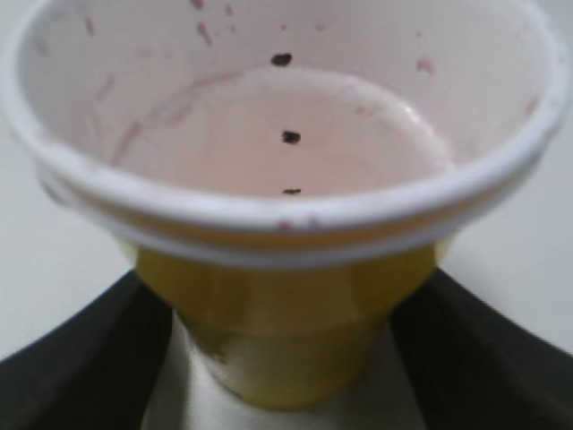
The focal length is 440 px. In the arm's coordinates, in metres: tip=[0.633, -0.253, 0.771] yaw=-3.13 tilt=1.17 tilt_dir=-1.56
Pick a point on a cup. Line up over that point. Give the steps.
Cup: at (285, 152)
Where the gripper would land: (283, 300)
Gap right in the image ≈ 0.000 m
Gap up in the image ≈ 0.017 m
Image right, in the arm's axes = (cos(yaw), sin(yaw)) = (cos(-3.13), sin(-3.13)) = (-1.000, -0.012)
Image up, in the arm's axes = (-sin(yaw), cos(yaw)) = (0.012, -1.000)
Move = gap right · image right + gap up · image up = 0.000 · (-1.000, -0.012) + 0.017 · (0.012, -1.000) = (0.000, -0.017) m
New position = tip + move = (0.633, -0.253) + (0.000, -0.017) = (0.633, -0.270) m
Distance to move = √(0.000² + (-0.017)²) = 0.017 m
Lined up already (within 0.02 m)? 0.017 < 0.02, so yes
